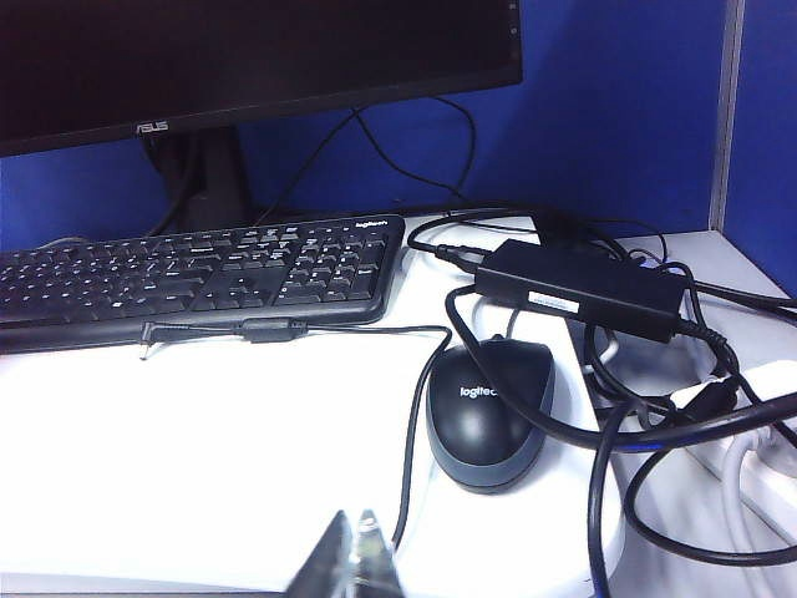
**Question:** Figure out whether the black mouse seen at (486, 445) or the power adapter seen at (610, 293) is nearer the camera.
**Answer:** The black mouse

